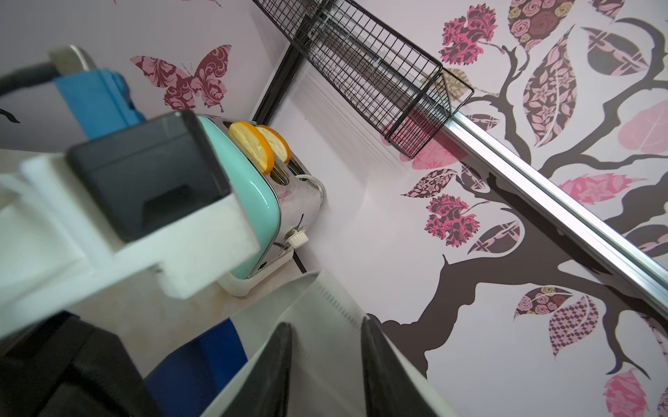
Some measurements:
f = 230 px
[request] distance from camera to pixel [354, 162]?
[reply] approx. 51.8 cm
[request] Please determine how far apart pixel [211, 274] and pixel [354, 162] are.
[reply] approx. 46.7 cm
[request] Tell me the distance from the viewpoint to pixel [603, 87].
[reply] approx. 30.0 cm
[request] Camera-to-pixel [157, 177] range?
[reply] approx. 6.4 cm
[request] Looking at this photo, what's the depth of pixel [182, 101]?
[reply] approx. 50.6 cm
[request] Quick one: depth of pixel [172, 73]?
[reply] approx. 45.9 cm
[request] If I'm looking through this camera, how far away is pixel [174, 156]?
[reply] approx. 6.5 cm
[request] Roughly how far is pixel [172, 73] from pixel [182, 101] in the actual scene?
[reply] approx. 5.8 cm
